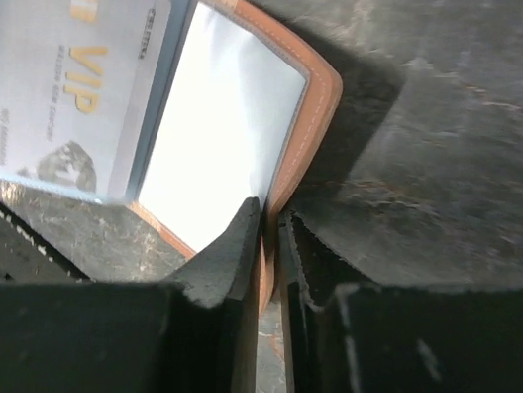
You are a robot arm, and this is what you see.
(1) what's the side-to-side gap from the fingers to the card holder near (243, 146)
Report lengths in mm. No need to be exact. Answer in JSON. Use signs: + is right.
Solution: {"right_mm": -9}
